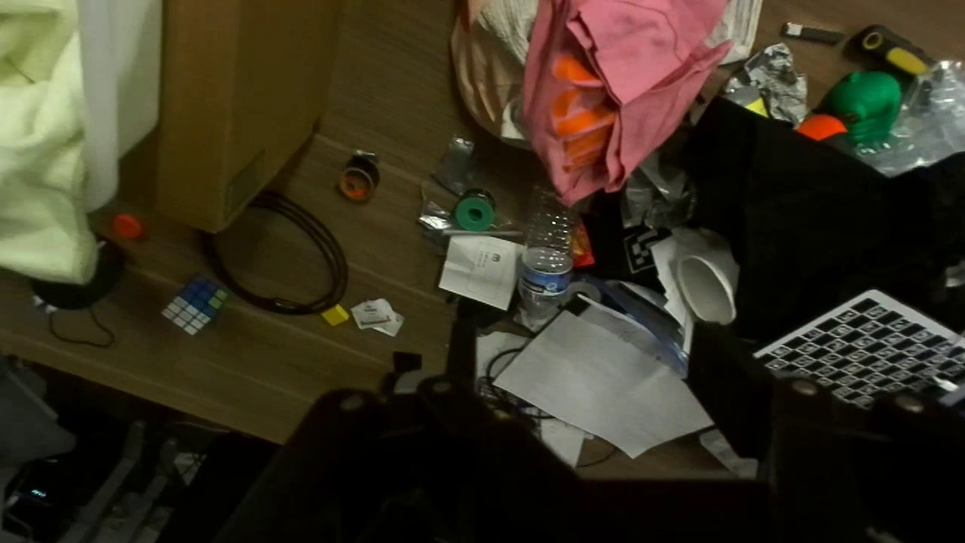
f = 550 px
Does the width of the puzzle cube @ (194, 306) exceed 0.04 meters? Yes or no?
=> yes
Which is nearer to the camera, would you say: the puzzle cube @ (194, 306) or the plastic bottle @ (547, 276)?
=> the plastic bottle
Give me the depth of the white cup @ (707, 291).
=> approx. 0.649 meters
